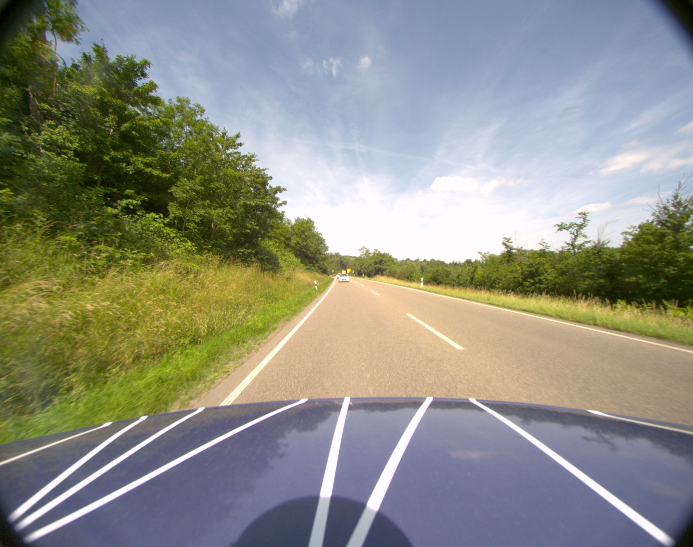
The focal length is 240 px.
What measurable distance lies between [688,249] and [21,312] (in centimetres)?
2276

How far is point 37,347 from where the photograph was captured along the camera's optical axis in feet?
12.3

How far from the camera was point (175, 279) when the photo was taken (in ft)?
25.3

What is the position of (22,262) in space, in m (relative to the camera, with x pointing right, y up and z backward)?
(-6.38, 0.26, -4.76)

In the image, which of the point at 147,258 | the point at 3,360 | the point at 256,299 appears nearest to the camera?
the point at 3,360

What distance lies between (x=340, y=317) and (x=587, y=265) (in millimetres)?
22005

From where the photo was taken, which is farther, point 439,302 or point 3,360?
point 439,302

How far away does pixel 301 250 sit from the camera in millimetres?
45710

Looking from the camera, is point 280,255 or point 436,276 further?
point 436,276

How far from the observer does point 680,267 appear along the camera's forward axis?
1385 centimetres

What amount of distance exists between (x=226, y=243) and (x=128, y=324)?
11.2 m

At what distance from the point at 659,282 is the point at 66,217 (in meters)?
26.8

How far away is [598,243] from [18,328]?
27706 mm

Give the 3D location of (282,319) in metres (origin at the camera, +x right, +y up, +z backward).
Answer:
(-2.45, -1.62, -9.08)

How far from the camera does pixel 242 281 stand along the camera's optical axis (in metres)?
11.8

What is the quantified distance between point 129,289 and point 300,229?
128ft

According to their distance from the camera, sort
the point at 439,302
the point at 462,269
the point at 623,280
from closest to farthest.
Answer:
the point at 439,302 < the point at 623,280 < the point at 462,269

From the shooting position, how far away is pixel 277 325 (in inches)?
322

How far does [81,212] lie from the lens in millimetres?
7036

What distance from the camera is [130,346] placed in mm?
4546

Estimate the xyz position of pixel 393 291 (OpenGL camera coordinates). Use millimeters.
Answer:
(3947, -1342, -20957)

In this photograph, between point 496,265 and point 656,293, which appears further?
point 496,265

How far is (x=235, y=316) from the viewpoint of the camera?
7.50 m
